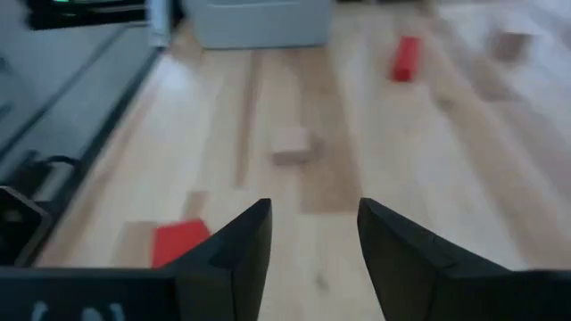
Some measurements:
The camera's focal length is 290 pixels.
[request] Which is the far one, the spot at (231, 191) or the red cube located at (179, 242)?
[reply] Of the spot at (231, 191) and the red cube located at (179, 242), the one sitting further away is the spot at (231, 191).
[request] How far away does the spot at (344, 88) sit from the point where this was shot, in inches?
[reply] Measured from the camera, the spot at (344, 88) is 12.3 in away.
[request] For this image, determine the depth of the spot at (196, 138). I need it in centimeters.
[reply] From the viewpoint of this photo, the spot at (196, 138) is 27.7 cm away.
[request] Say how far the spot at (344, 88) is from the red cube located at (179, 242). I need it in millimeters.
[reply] Taking depth into account, the spot at (344, 88) and the red cube located at (179, 242) are 226 mm apart.
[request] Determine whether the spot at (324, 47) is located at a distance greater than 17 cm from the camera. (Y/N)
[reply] Y
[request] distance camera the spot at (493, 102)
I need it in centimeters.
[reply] The spot at (493, 102) sits 27.4 cm from the camera.
